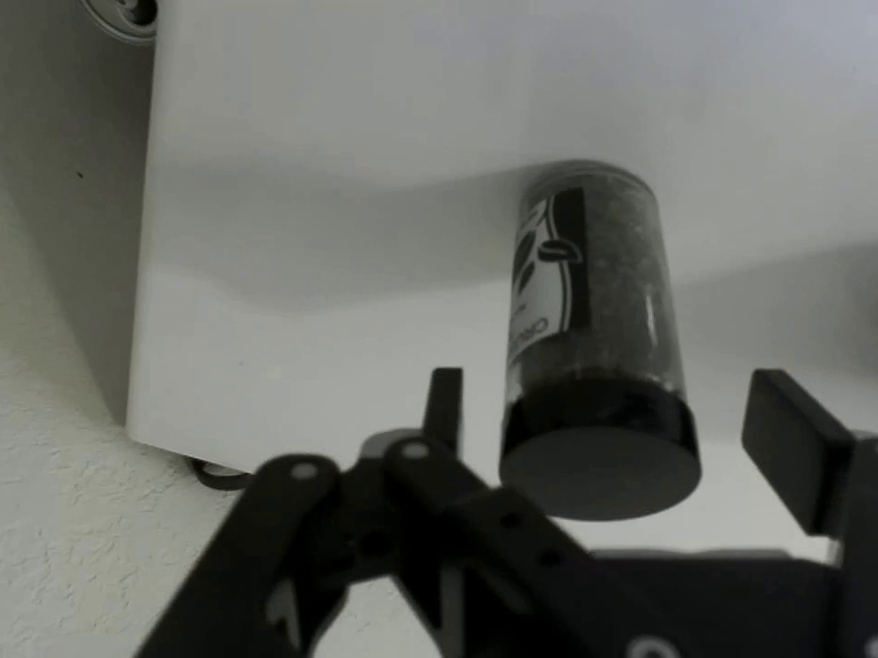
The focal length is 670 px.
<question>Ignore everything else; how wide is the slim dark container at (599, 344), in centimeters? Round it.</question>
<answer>4 centimeters</answer>
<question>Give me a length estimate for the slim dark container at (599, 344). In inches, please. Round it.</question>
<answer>4 inches</answer>
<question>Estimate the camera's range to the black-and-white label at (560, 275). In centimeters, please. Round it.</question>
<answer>16 centimeters</answer>
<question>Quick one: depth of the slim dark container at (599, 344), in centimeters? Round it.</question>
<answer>15 centimeters</answer>
